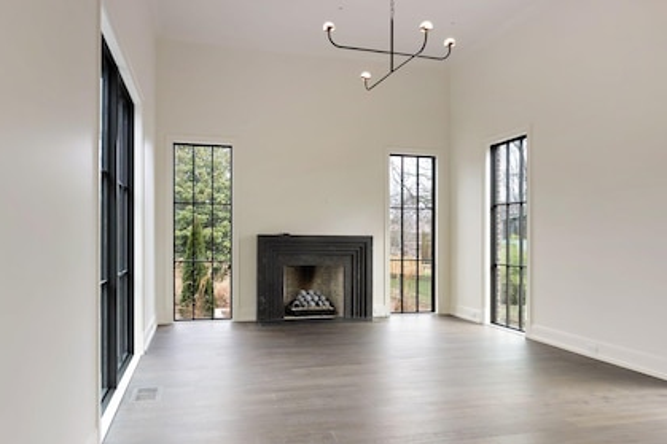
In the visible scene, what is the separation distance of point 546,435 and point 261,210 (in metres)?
4.78

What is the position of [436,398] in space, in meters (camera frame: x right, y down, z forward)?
(0.75, 1.30, 3.56)

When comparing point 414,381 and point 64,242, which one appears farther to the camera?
point 414,381

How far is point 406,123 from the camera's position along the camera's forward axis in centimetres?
756

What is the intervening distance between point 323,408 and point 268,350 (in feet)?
5.95

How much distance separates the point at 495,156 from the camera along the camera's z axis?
6.76 m

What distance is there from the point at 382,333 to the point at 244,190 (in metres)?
2.73

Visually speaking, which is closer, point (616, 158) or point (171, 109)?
point (616, 158)

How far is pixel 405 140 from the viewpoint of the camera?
7.53 m

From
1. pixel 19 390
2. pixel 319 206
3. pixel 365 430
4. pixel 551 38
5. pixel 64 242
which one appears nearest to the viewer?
pixel 19 390

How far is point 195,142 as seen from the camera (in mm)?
6665

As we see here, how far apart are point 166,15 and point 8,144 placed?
5.25m

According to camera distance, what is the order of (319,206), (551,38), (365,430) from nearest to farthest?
1. (365,430)
2. (551,38)
3. (319,206)

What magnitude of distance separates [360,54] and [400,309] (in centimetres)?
386

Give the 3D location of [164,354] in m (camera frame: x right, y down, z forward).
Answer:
(-1.70, 1.33, 4.75)

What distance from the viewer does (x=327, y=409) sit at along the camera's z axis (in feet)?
10.7

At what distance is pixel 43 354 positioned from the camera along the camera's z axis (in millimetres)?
1642

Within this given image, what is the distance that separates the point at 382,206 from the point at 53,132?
590 cm

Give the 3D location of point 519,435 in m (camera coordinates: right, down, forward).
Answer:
(1.11, 1.28, 2.91)

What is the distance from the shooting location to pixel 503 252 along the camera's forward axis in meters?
6.58

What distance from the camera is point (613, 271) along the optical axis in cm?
474

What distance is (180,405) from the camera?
10.8 ft
